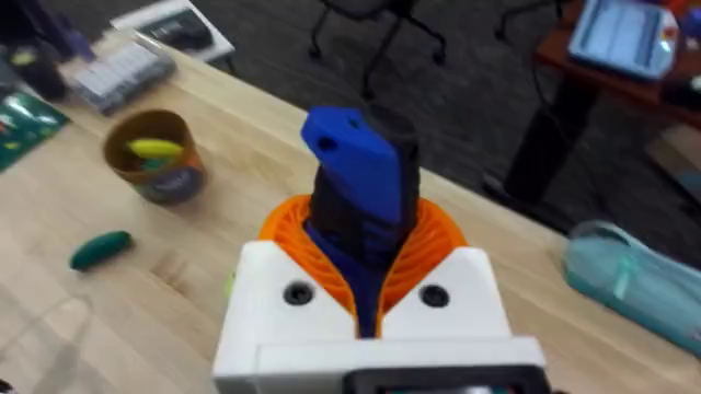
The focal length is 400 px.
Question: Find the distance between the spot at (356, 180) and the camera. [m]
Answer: 0.154

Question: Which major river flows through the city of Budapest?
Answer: The Danube

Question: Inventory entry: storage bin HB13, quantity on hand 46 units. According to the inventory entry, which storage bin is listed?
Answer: Bin HB13

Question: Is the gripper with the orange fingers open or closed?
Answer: The gripper is closed around an object.

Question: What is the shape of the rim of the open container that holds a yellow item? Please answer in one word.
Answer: Round

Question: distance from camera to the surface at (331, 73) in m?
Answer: 2.340

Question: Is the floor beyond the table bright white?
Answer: No, it is dark.

